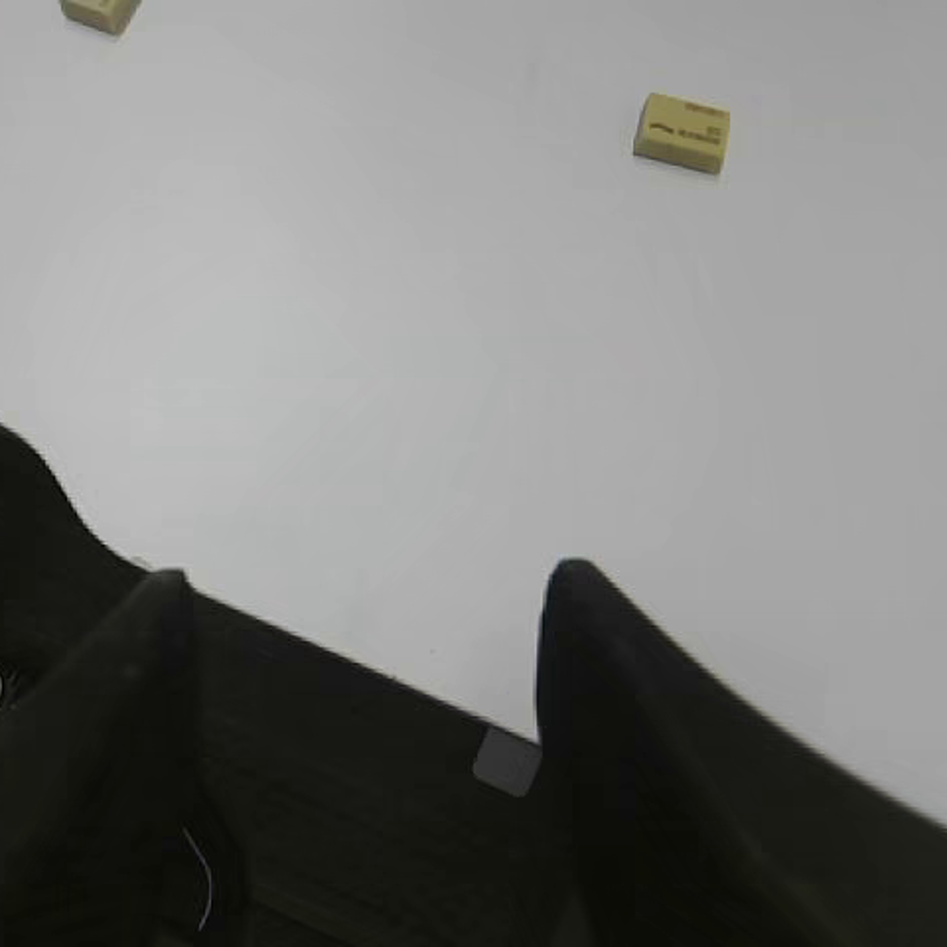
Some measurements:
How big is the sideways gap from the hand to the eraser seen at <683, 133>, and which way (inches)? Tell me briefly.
Something like 4.7 inches right.

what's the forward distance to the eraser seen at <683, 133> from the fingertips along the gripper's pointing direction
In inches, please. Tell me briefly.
Close to 10.7 inches.

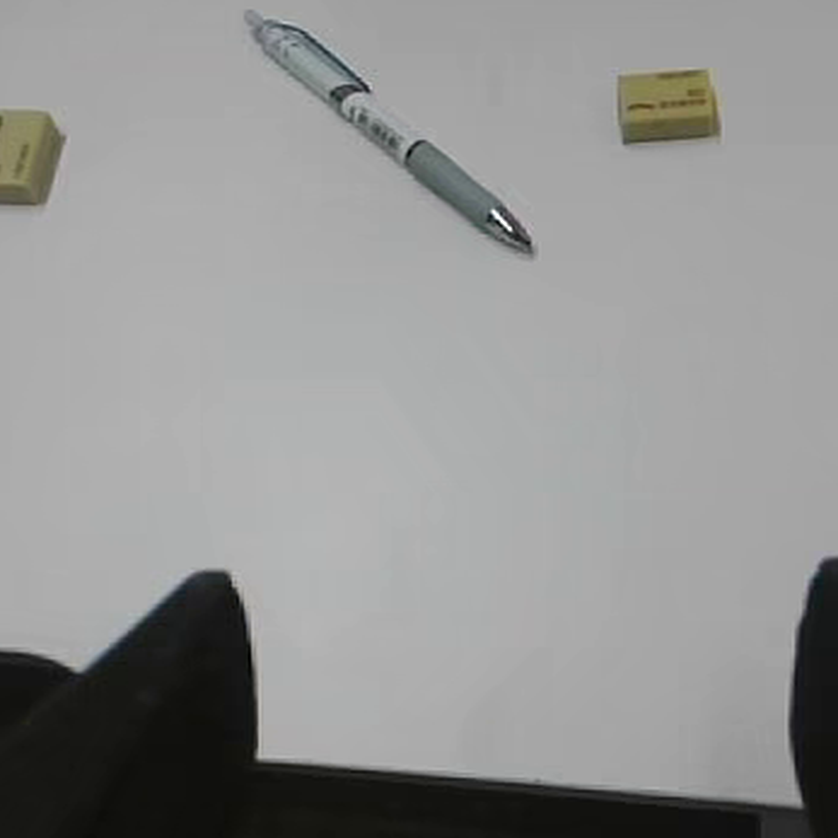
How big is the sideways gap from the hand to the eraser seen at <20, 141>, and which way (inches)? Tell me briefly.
Something like 6.6 inches left.

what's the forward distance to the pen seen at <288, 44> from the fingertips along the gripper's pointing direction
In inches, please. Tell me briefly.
Close to 13.6 inches.

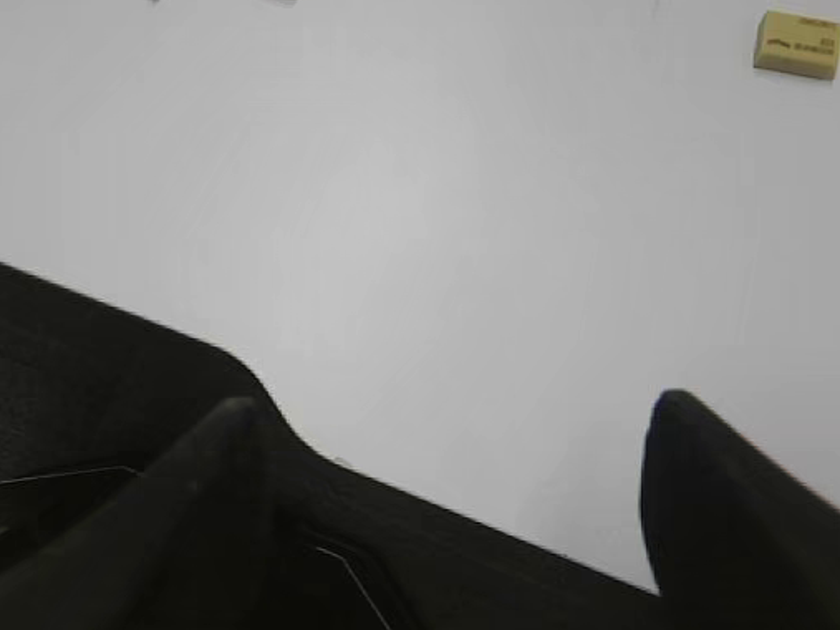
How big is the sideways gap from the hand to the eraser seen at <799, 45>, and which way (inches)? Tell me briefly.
Something like 5.7 inches right.

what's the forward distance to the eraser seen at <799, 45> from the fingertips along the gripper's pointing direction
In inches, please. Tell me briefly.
Close to 9.6 inches.

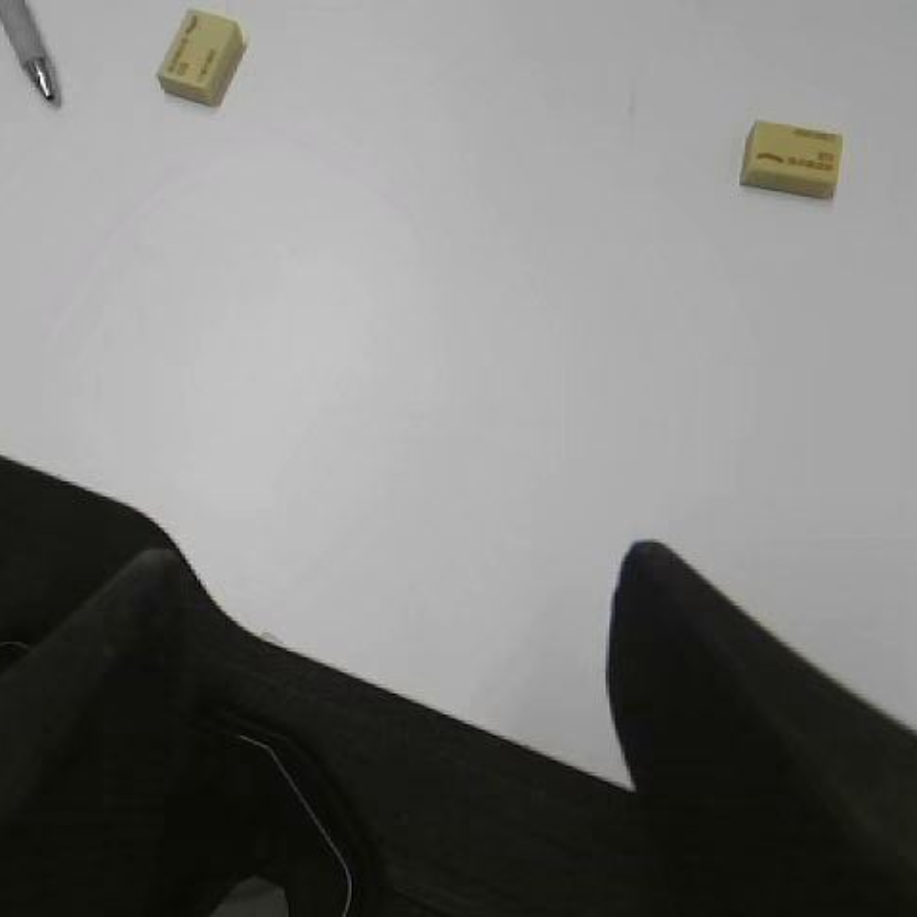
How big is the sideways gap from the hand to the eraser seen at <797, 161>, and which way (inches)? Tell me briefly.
Something like 5.7 inches right.

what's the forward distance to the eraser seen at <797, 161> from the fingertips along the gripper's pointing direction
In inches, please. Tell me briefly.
Close to 9.6 inches.

